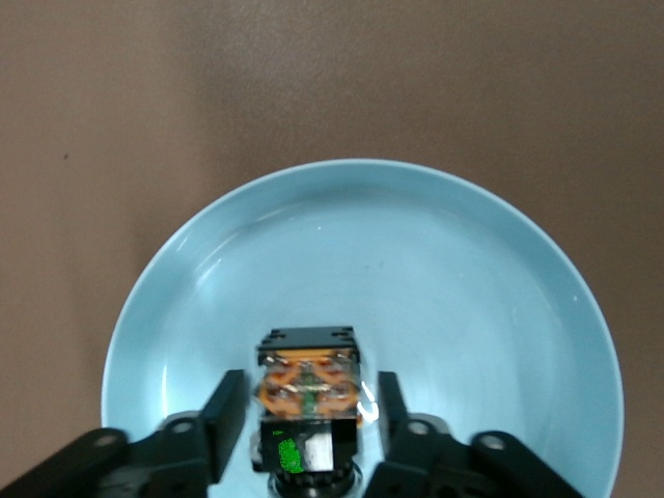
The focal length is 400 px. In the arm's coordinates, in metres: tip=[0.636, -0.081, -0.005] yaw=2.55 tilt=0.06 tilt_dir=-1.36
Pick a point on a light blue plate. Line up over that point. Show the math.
Light blue plate: pixel (460, 298)
Going straight down, the gripper lands at: (310, 405)
Error right in the image ≈ 0.059 m
Error up in the image ≈ 0.045 m
Image right, in the arm's axes = (cos(yaw), sin(yaw)) = (cos(2.55), sin(2.55)) = (-0.830, 0.558)
Image up, in the arm's axes = (-sin(yaw), cos(yaw)) = (-0.558, -0.830)
Move = error right × image right + error up × image up = 0.059 × (-0.830, 0.558) + 0.045 × (-0.558, -0.830) = (-0.074, -0.004) m
Target = tip + move = (0.636, -0.081) + (-0.074, -0.004) = (0.562, -0.085) m
Length of the move = √((-0.074)² + (-0.004)²) = 0.074 m
Lined up already (within 0.02 m)? 0.074 ≥ 0.02, so no
